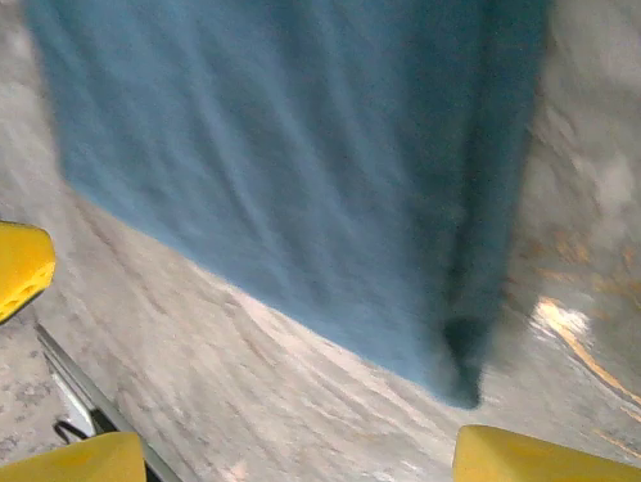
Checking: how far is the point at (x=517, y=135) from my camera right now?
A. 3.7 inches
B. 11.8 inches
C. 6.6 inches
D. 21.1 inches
A

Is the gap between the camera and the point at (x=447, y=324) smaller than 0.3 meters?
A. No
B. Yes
B

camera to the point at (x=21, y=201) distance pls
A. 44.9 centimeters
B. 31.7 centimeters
A

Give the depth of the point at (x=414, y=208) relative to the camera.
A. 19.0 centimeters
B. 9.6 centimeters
B

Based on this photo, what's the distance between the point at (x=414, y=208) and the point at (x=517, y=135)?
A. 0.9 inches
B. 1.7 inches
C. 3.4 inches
A

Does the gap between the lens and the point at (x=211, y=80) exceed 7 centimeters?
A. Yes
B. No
A

